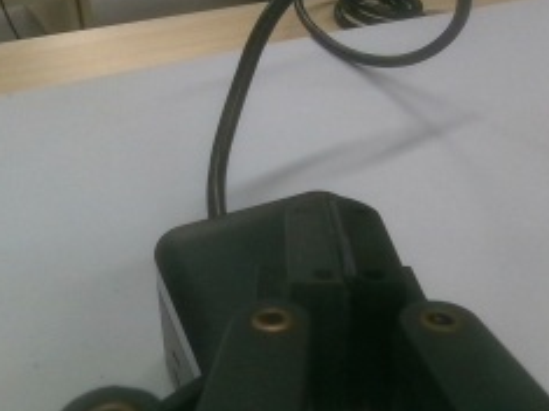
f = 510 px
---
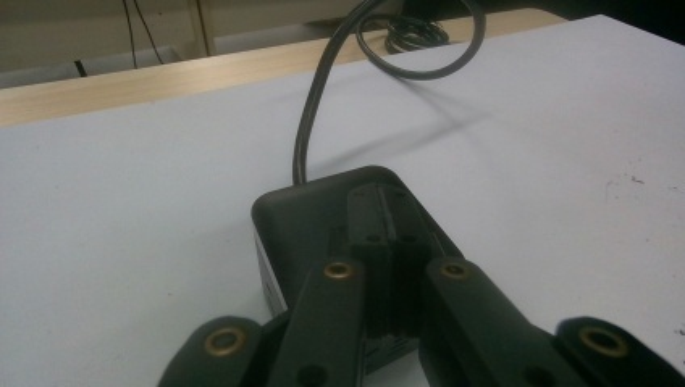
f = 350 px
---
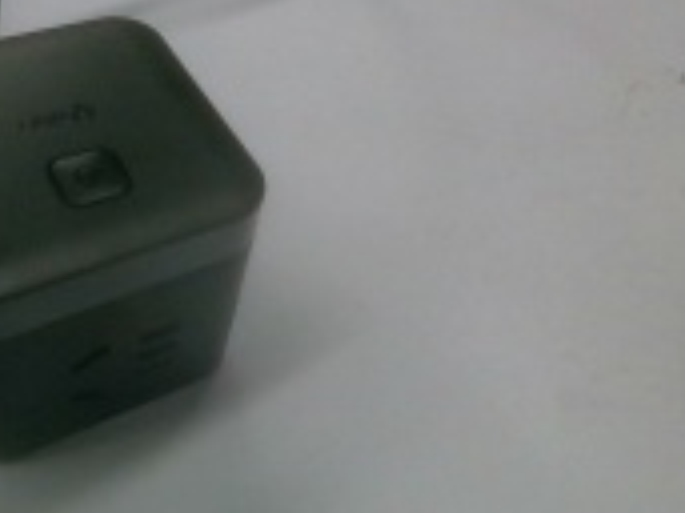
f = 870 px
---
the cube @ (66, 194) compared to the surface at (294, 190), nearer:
The cube @ (66, 194).
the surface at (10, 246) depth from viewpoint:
13.5 cm.
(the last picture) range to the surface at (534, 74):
29.3 cm.
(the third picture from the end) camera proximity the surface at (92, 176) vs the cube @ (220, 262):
The cube @ (220, 262).
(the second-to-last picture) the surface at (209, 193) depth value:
20.4 cm.
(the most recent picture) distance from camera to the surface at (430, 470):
19.5 cm.
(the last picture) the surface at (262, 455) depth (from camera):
18.7 cm.
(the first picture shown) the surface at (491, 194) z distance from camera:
24.9 cm.
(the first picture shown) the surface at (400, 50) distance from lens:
34.6 cm.
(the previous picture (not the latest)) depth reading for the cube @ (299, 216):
12.3 cm.
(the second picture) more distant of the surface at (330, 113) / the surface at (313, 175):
The surface at (330, 113).
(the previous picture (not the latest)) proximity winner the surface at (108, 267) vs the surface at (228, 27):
The surface at (108, 267).
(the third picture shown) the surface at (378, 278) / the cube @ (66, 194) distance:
9.9 cm.
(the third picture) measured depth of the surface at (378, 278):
22.4 cm.
